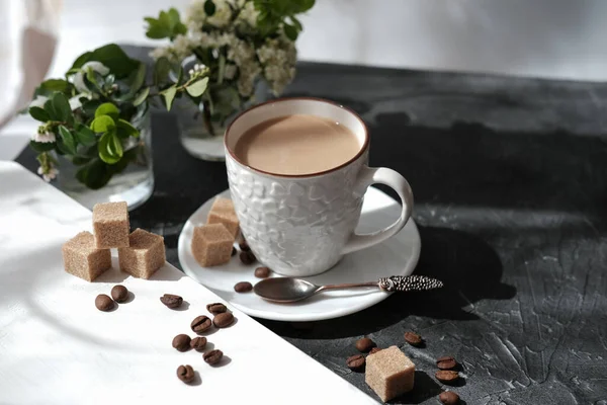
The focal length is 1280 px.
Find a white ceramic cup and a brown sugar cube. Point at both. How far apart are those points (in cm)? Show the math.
White ceramic cup: at (308, 199), depth ~ 74.1 cm
Brown sugar cube: at (389, 373), depth ~ 69.7 cm
Difference across the image ~ 10.4 cm
Depth difference = 74.1 - 69.7 = 4.4 cm
Distance = sqrt(difference across the image**2 + depth difference**2) = sqrt(10.4**2 + 4.4**2) = 11.3 cm
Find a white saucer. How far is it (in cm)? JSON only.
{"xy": [342, 272], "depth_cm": 78.7}
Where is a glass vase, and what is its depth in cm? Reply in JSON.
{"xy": [119, 181], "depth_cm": 85.4}
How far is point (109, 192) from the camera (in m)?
0.852
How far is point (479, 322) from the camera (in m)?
0.759
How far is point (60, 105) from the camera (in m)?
0.795
